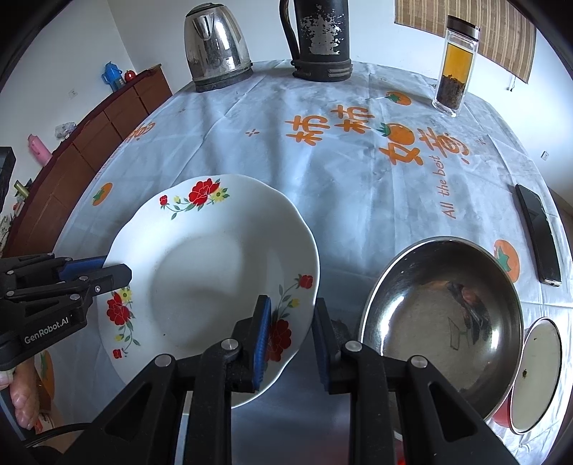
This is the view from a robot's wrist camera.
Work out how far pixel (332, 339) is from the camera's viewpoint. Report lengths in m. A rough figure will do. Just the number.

0.08

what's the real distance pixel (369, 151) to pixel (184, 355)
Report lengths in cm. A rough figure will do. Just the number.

29

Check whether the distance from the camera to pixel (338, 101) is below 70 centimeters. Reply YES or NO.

YES

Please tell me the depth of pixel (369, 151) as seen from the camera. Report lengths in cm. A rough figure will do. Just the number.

24

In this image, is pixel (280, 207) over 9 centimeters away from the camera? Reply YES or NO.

YES

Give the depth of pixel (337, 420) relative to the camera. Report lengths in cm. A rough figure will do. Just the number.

12

